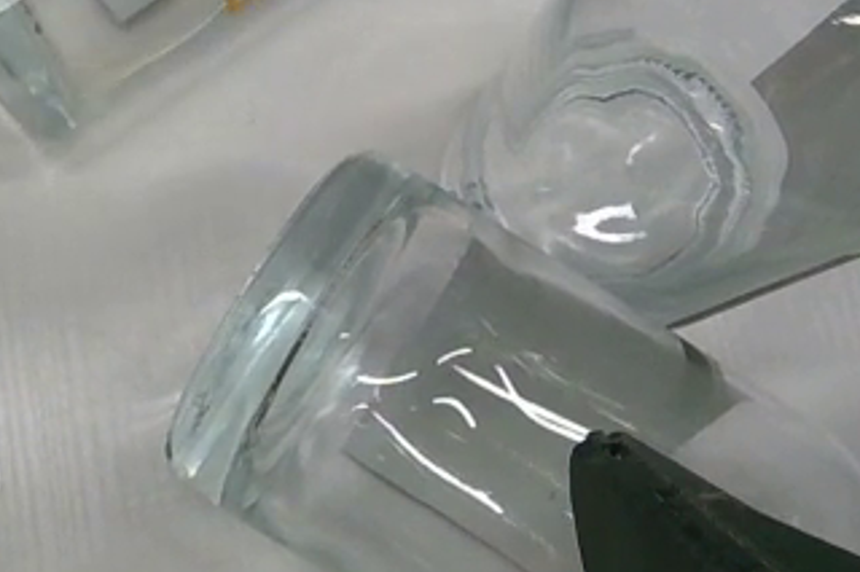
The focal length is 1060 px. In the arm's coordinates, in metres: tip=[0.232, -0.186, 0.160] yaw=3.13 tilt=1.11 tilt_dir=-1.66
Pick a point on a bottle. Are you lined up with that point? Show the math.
Bottle: pixel (842, 9)
Where the gripper would land if it went straight down: (220, 511)
Error right in the image: about 0.098 m
Error up in the image: about 0.080 m
Image right, in the arm's axes = (cos(yaw), sin(yaw)) = (cos(3.13), sin(3.13)) = (-1.000, 0.012)
Image up, in the arm's axes = (-sin(yaw), cos(yaw)) = (-0.012, -1.000)
Move = error right * image right + error up * image up = 0.098 * (-1.000, 0.012) + 0.080 * (-0.012, -1.000) = (-0.099, -0.079) m
New position = tip + move = (0.232, -0.186) + (-0.099, -0.079) = (0.133, -0.265) m
Distance to move = sqrt((-0.099)^2 + (-0.079)^2) = 0.127 m
Lined up (within 0.02 m)? 0.127 >= 0.02, so no
